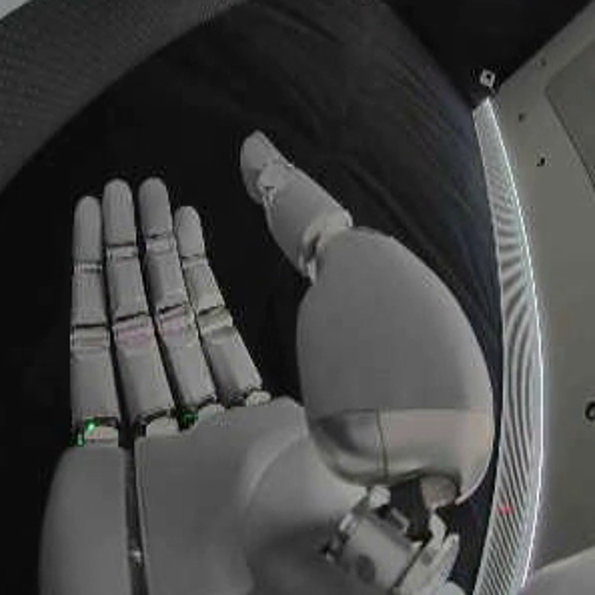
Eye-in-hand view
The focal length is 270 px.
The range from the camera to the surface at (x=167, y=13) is 24.7 cm.
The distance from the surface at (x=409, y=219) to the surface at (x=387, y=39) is 125.1 cm.
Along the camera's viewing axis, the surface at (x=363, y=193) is 99.7 cm out.
